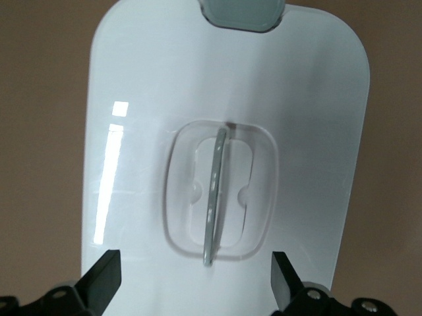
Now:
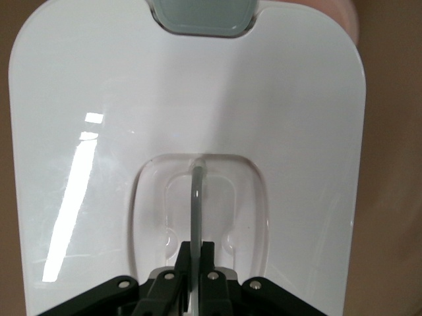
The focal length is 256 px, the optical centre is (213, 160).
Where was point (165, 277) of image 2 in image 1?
on the gripper
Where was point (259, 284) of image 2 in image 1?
on the gripper
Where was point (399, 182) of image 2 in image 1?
out of view
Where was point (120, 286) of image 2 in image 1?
on the gripper
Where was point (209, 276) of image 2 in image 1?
on the gripper
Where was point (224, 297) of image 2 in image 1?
on the gripper
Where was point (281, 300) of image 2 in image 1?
on the gripper
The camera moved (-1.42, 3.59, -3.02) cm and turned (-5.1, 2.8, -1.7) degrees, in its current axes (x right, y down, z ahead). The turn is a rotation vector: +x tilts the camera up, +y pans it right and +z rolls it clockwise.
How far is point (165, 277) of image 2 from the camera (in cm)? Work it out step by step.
Same point in image 1: it moves with the camera, so can't triangulate
Depth ≈ 11.7 cm
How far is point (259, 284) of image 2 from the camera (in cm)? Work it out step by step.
Same point in image 1: it moves with the camera, so can't triangulate
Depth ≈ 10.9 cm
